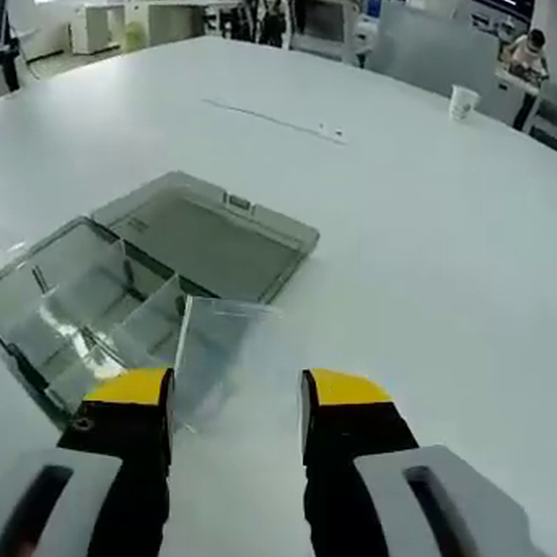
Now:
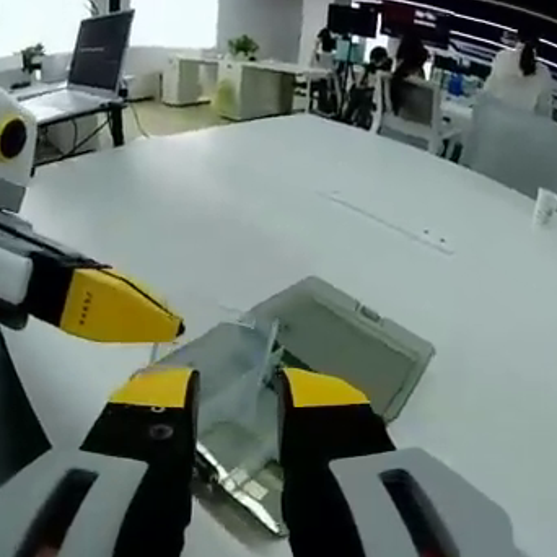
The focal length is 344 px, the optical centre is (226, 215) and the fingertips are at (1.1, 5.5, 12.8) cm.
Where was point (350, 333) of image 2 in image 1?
[223, 226]
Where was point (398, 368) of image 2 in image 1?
[276, 258]
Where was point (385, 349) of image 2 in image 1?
[261, 240]
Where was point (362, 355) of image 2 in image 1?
[236, 249]
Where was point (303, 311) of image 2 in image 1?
[166, 208]
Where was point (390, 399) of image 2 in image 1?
[264, 289]
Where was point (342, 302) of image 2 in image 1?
[208, 193]
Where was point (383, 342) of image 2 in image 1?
[257, 232]
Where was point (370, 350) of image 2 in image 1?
[245, 243]
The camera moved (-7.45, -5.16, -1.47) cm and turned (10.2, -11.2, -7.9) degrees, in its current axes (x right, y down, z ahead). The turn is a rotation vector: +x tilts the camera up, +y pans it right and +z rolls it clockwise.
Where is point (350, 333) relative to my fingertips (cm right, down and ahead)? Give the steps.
Same point in image 1: (223, 226)
Lens distortion: too large to triangulate
Estimated depth ≈ 31.0 cm
Right of the camera ≈ 12.3 cm
Down from the camera ≈ 11.6 cm
Offset = (right, down, depth) - fingertips = (12.3, 11.6, 31.0) - (1.1, 5.5, 12.8) = (11.2, 6.1, 18.2) cm
Between the fingers? no
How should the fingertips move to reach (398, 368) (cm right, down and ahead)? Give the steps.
Same point in image 1: (276, 258)
Lens distortion: too large to triangulate
Estimated depth ≈ 26.5 cm
Right of the camera ≈ 15.8 cm
Down from the camera ≈ 14.1 cm
Offset = (right, down, depth) - fingertips = (15.8, 14.1, 26.5) - (1.1, 5.5, 12.8) = (14.7, 8.6, 13.7) cm
Between the fingers? no
